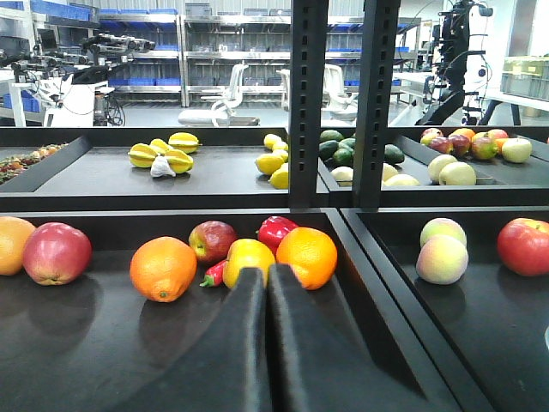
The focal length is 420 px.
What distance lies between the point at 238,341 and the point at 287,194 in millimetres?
800

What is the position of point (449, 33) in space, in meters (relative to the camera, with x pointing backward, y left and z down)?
(-2.396, -1.023, -0.866)

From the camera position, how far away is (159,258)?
1.945ft

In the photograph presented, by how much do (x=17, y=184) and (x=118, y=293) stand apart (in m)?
0.555

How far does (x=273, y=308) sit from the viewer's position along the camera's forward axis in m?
0.095

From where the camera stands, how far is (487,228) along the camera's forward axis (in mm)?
799

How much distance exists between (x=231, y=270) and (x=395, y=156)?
85.2 centimetres

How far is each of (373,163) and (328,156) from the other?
530 millimetres

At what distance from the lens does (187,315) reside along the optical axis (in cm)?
59.0

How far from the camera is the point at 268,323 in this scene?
0.309 feet

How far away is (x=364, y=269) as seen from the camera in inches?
22.85

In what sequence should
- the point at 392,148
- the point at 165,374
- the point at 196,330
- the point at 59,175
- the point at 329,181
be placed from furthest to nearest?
the point at 392,148 → the point at 59,175 → the point at 329,181 → the point at 196,330 → the point at 165,374

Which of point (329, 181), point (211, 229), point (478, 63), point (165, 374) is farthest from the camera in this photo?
point (478, 63)

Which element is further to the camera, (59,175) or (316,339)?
(59,175)

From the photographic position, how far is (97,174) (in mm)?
1204

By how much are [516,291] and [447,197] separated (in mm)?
274

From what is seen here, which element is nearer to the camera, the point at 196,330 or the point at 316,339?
the point at 316,339

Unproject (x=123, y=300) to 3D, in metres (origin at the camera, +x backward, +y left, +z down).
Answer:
(-0.624, 0.209, 0.164)

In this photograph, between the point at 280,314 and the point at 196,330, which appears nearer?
the point at 280,314

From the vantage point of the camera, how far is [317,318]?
0.287 ft

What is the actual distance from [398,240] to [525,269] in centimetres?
20.4

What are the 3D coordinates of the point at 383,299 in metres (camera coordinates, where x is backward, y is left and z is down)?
(-0.514, -0.142, 0.133)

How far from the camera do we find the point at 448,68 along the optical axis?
2403 millimetres
